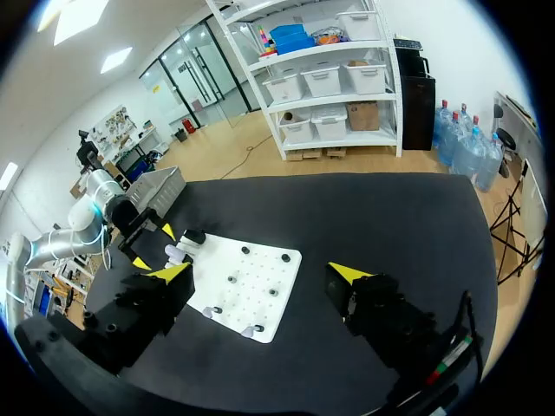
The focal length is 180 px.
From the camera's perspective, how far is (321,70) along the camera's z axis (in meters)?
1.037

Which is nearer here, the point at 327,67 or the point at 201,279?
the point at 201,279

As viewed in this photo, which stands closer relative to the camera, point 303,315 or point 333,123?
point 303,315

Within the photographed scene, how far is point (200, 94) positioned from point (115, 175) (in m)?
2.523

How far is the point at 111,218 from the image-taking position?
289 millimetres

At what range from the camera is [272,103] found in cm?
144.5

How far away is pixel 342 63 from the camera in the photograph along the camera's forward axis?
1.121m

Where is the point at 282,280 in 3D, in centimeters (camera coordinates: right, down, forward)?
(2.5, 12.1, 26.5)

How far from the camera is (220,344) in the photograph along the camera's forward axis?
22.3cm

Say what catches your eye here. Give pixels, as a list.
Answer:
- grey box (160,182)

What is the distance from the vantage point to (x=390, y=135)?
1273mm

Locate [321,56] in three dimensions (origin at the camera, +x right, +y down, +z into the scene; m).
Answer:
(0.507, -1.347, 1.241)

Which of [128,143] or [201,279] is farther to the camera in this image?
[128,143]

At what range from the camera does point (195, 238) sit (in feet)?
1.199

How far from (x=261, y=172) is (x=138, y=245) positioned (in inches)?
59.09

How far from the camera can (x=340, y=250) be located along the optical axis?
267 millimetres

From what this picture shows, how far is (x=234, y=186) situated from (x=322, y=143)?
1.291m

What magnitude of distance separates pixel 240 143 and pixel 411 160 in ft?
7.093
